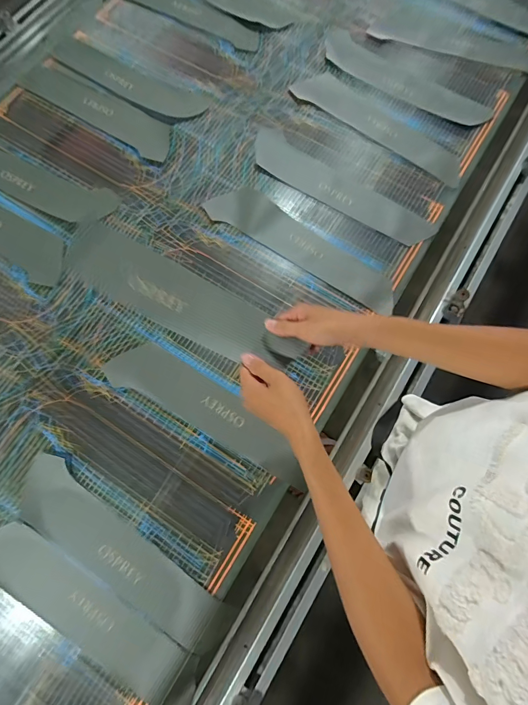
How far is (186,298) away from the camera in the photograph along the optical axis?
0.51 m

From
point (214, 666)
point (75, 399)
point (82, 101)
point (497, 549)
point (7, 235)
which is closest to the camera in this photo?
point (497, 549)

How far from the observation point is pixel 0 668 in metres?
0.56

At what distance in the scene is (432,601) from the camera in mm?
294

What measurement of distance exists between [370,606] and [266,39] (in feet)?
3.94

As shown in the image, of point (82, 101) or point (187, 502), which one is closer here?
point (187, 502)

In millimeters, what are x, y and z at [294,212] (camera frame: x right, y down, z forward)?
(70, -316, 780)

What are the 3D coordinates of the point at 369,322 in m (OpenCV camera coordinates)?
(0.134, -0.038, 0.437)

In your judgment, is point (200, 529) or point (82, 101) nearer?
point (200, 529)

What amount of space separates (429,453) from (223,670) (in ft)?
1.62

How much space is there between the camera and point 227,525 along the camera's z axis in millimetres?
613

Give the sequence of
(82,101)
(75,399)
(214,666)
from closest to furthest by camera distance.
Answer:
(214,666)
(75,399)
(82,101)

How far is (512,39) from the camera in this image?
3.108ft

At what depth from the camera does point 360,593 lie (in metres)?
0.34

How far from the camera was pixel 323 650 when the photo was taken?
1139 millimetres

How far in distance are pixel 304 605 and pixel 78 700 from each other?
383 millimetres

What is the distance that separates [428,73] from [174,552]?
1.25 m

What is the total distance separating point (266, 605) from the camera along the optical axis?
0.57 meters

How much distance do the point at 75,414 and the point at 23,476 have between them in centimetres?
13.9

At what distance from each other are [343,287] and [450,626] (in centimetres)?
57.9

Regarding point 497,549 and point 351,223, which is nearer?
point 497,549

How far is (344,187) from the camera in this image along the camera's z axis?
79.6 centimetres

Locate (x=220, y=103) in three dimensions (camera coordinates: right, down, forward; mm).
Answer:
(-107, -616, 854)
